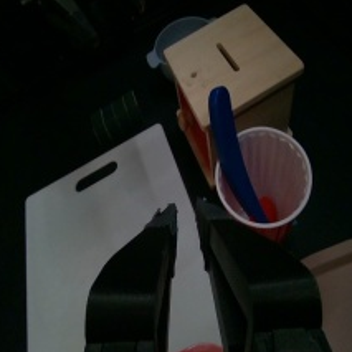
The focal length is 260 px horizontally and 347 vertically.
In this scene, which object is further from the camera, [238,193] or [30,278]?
[30,278]

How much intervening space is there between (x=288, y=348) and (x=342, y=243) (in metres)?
0.304

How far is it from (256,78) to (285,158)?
0.301 ft

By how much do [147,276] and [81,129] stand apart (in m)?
0.512

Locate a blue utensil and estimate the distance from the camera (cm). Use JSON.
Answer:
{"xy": [227, 129], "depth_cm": 26.0}

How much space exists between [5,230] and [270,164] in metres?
0.449

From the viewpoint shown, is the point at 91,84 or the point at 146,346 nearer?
the point at 146,346

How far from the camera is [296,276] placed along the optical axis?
7.5 cm

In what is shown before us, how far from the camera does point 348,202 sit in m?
0.351

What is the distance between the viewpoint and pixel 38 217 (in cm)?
45.4

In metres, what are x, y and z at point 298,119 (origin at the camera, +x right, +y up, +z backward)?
(0.206, 0.071, -0.438)

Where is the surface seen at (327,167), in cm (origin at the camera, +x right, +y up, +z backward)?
(22.6, 0.9, -38.3)

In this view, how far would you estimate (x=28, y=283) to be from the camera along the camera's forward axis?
394 mm

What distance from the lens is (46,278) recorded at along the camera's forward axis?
1.289 feet

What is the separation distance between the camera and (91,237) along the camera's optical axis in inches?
16.21

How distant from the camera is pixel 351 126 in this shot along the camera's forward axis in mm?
410

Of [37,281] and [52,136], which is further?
[52,136]

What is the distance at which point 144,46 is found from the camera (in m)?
0.645
